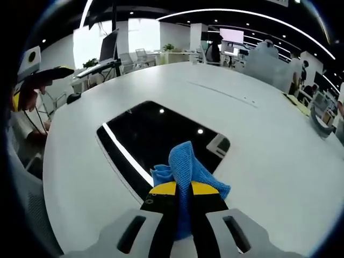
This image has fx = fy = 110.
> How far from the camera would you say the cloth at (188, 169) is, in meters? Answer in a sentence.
Relative to the camera, the cloth at (188, 169) sits at a depth of 0.115 meters.
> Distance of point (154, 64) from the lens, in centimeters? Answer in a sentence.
In this image, the depth of point (154, 64) is roughly 383.7 centimeters.
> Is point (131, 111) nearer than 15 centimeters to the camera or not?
No.
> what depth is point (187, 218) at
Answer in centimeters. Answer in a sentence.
The estimated depth of point (187, 218) from the camera is 8.2 centimeters.
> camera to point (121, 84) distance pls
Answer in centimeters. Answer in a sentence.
Point (121, 84) has a depth from the camera of 44.6 centimeters.
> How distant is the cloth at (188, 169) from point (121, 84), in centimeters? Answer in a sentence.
The Euclidean distance from point (121, 84) to the cloth at (188, 169) measures 50.2 centimeters.
